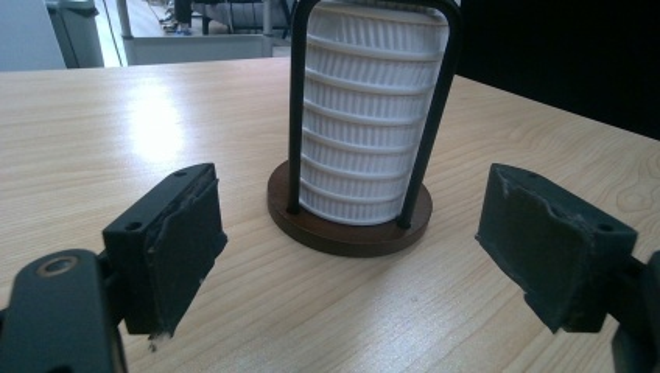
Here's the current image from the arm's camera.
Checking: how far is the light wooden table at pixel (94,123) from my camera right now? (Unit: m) 0.290 meters
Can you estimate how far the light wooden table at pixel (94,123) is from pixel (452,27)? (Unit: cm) 29.7 centimeters
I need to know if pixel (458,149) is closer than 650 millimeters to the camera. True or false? true
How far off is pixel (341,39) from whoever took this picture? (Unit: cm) 14.3 centimeters
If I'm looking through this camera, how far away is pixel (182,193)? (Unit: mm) 83 millimeters
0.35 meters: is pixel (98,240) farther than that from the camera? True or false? false
